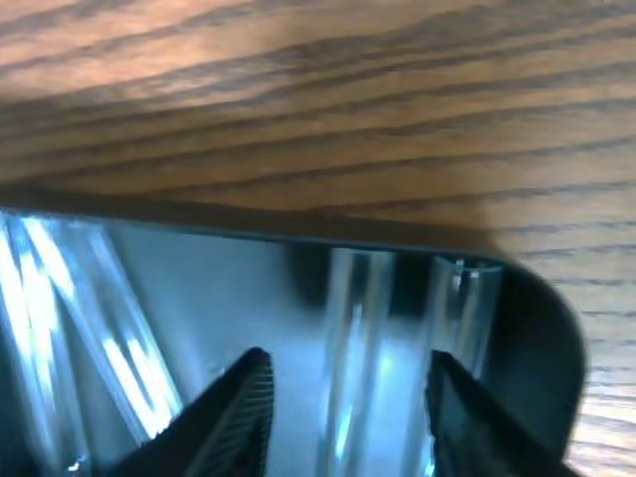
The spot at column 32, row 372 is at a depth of 6.5 inches.
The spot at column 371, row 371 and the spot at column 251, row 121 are 3.2 inches apart.
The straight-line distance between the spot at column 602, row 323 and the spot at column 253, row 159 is 4.1 inches.
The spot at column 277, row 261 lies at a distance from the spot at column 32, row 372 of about 4.2 inches.
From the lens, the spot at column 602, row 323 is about 4.4 inches away.
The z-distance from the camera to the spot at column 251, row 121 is 4.7 inches.
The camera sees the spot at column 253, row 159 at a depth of 4.8 inches.
